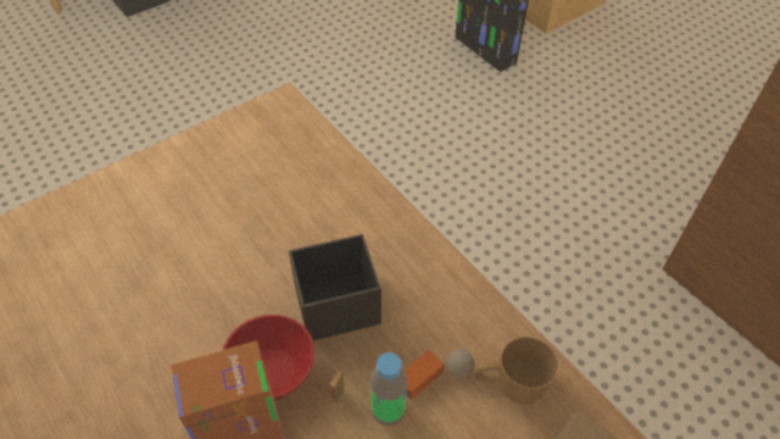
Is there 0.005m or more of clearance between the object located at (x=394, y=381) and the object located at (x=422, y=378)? yes
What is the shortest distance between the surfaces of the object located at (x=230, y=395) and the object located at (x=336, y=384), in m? 0.073m
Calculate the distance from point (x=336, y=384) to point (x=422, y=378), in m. 0.119m
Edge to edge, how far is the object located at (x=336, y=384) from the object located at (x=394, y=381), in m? 0.045m
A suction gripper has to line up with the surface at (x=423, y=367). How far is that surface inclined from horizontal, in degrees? 0 degrees
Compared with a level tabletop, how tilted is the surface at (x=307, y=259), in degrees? 90 degrees
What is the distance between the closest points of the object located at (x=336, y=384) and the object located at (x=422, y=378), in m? 0.072m
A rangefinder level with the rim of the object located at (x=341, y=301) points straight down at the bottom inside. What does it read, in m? 0.093m
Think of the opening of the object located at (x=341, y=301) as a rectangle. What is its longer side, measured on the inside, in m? 0.104m
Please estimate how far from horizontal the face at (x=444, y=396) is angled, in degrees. 0 degrees
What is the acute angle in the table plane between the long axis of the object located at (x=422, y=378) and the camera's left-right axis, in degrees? 41 degrees
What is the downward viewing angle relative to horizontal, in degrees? 51 degrees
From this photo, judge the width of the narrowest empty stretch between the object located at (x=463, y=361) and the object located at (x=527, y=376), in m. 0.007m
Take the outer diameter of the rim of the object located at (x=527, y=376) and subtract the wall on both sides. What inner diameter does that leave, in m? 0.074m
